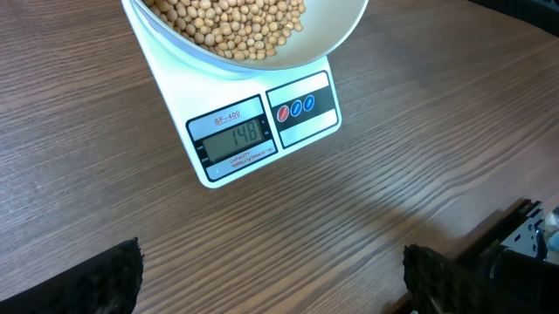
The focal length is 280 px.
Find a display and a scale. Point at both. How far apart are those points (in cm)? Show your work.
Display: at (228, 143), depth ≈ 24.0 cm
Scale: at (251, 114), depth ≈ 24.4 cm
Offset across the image ≈ 3.1 cm
Depth offset = 24.4 − 24.0 = 0.4 cm
Distance = √(offset across the image² + depth offset²) = √(3.1² + 0.4²) = 3.1 cm
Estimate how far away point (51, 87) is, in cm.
20.2
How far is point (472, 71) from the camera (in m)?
0.392
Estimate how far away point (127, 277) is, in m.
0.087
